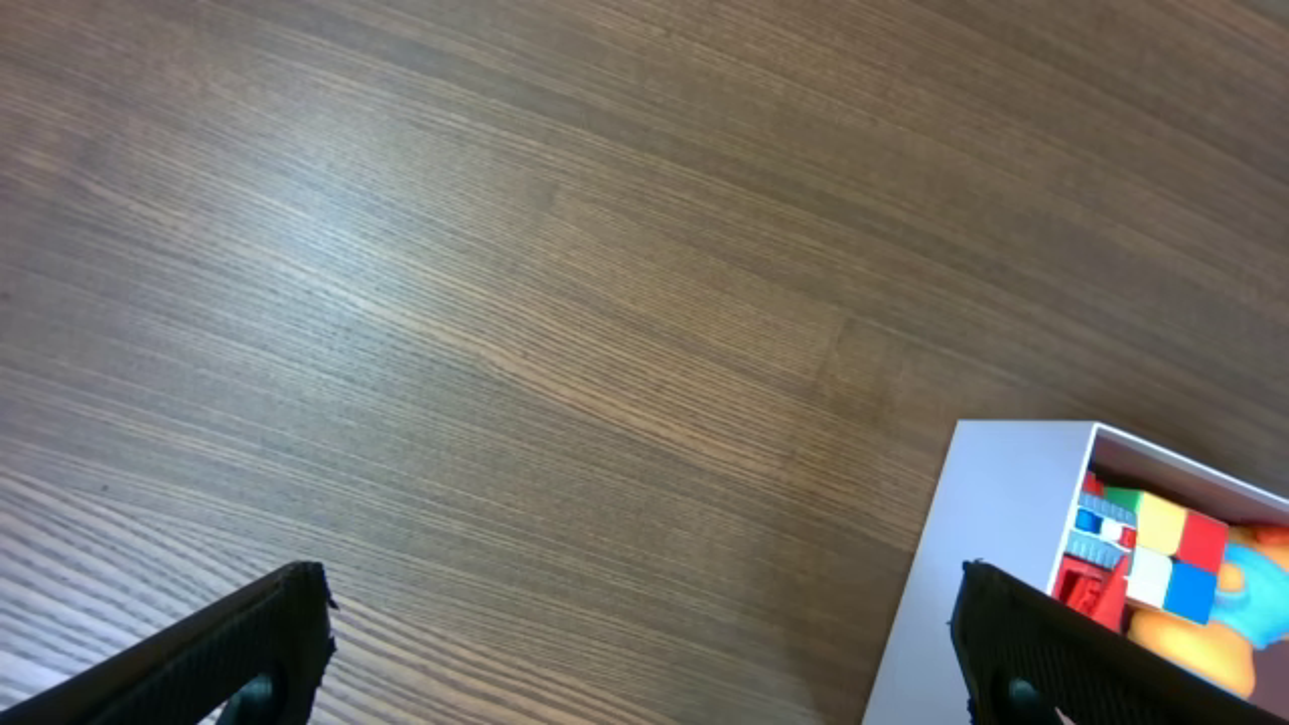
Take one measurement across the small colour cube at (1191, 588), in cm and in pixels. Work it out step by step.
Physical size: about 2.3 cm
Edges: (1184, 618), (1197, 569)
Size in the image = sqrt((1197 - 1184)^2 + (618 - 569)^2) = 51 px
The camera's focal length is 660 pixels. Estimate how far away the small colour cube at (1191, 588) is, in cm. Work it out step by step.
Distance from the camera = focal length * physical size / size in the image = 660 * 2.3 / 51 = 29.8 cm
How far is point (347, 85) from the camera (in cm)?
32.2
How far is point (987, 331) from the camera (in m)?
0.355
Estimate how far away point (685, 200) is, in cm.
33.9
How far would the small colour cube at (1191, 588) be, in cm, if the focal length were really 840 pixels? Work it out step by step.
Distance from the camera = focal length * physical size / size in the image = 840 * 2.3 / 51 = 37.9 cm
